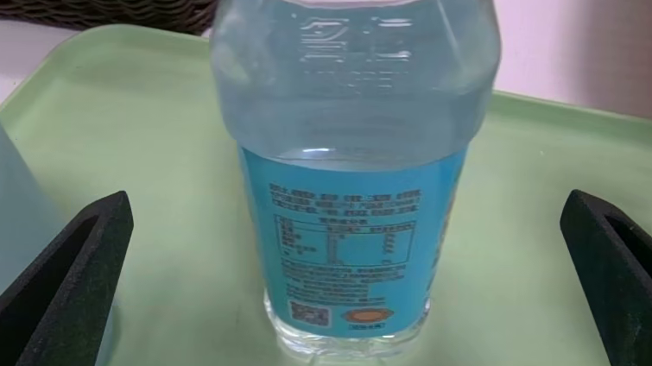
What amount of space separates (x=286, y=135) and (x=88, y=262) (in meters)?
0.045

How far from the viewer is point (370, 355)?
0.649 ft

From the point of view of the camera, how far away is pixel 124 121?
0.286 meters

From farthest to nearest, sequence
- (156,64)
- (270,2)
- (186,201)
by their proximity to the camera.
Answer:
(156,64) → (186,201) → (270,2)

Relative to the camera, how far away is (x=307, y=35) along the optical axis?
105 mm

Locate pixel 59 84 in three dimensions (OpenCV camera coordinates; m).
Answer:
(-0.146, -0.054, 0.303)

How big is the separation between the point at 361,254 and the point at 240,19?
2.53 inches

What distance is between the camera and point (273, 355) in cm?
20.4

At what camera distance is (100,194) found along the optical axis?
255 millimetres

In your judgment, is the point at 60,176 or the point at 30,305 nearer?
the point at 30,305

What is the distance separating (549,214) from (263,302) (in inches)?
4.99

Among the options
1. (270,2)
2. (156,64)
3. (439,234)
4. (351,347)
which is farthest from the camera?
(156,64)

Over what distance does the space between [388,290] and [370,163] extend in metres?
0.054

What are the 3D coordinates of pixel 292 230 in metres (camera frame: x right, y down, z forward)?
(-0.009, 0.012, 0.139)

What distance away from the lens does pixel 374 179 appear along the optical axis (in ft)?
0.398

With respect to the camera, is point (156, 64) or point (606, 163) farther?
point (156, 64)

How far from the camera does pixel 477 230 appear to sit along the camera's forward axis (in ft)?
0.782

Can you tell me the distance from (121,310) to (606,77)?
10.36 inches

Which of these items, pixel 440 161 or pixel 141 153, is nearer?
pixel 440 161

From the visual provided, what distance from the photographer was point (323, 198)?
12.6 cm

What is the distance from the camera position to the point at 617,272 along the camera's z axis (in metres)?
0.098

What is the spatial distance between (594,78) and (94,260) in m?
0.279

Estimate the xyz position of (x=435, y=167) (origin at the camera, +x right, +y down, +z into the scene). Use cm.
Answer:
(2.3, -0.3, 12.2)
